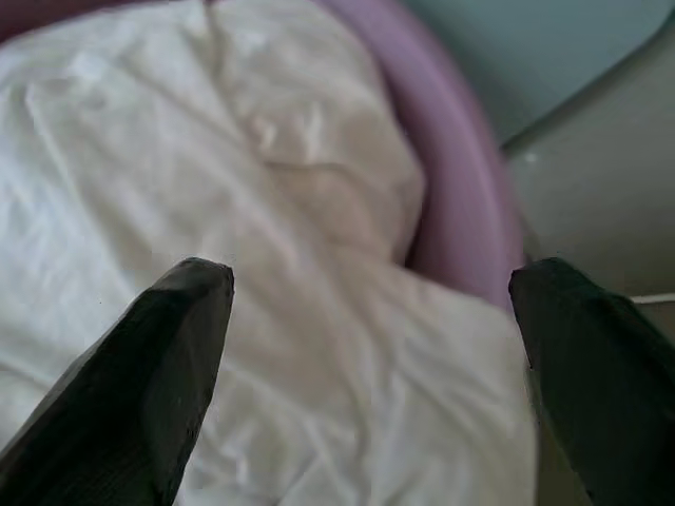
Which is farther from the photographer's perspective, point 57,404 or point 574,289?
point 574,289

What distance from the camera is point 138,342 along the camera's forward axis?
0.207ft

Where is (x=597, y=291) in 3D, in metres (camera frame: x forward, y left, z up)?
(0.079, -0.048, -0.008)

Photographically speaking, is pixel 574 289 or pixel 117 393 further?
pixel 574 289

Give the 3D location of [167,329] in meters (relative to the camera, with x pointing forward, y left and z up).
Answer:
(0.067, 0.027, -0.013)

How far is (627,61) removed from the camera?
1.526ft

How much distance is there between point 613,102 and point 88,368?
2.027 ft

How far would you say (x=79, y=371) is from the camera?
6.0 cm

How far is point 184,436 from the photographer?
0.08m

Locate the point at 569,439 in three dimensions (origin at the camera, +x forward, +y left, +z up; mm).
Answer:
(81, -44, -37)

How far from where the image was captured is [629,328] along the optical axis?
0.07 meters

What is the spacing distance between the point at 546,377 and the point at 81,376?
0.279ft

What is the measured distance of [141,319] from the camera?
0.219 feet

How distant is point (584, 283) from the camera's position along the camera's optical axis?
8.4 cm

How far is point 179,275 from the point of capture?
0.277ft

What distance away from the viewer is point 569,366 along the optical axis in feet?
0.26

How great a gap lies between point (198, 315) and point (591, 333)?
7.0 centimetres

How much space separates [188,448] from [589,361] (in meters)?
0.07

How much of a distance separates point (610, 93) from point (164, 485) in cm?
60.7

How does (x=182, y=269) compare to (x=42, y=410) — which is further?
(x=182, y=269)
